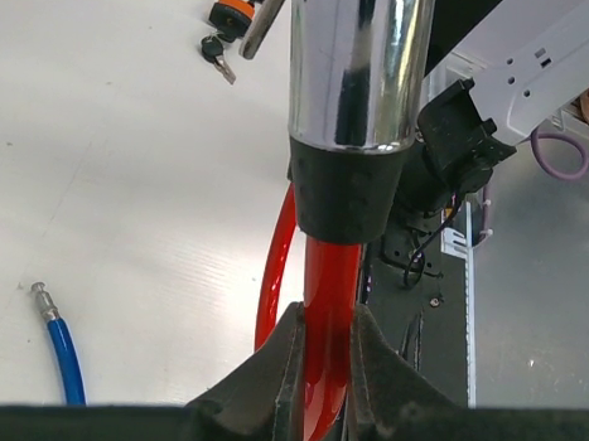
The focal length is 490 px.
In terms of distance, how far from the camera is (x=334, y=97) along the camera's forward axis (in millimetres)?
83

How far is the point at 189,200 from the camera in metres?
0.465

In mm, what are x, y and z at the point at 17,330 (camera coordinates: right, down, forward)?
(-199, 80, 365)

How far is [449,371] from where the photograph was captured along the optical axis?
0.466 meters

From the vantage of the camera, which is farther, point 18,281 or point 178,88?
point 178,88

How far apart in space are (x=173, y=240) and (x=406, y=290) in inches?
9.24

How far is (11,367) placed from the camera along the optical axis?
1.157 feet

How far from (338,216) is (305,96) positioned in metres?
0.023

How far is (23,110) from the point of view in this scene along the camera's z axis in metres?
0.453

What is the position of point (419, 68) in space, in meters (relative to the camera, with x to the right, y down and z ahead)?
(0.022, -0.026, 0.086)

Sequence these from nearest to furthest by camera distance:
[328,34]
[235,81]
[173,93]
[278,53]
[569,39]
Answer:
[328,34] < [569,39] < [173,93] < [235,81] < [278,53]

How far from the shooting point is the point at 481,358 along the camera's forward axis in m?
0.487

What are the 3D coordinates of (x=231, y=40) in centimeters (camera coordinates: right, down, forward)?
(-7.0, -20.4, 57.8)

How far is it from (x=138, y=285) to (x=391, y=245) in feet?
0.826

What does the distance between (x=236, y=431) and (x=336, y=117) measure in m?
0.057

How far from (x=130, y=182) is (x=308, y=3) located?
0.402m

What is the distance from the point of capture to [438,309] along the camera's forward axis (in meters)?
0.497

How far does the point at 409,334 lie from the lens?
1.549 ft

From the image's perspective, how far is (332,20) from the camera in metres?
0.079

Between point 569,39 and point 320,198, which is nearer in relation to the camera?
point 320,198

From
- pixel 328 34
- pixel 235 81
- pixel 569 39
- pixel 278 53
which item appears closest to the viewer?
pixel 328 34

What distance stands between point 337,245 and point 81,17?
0.526 m
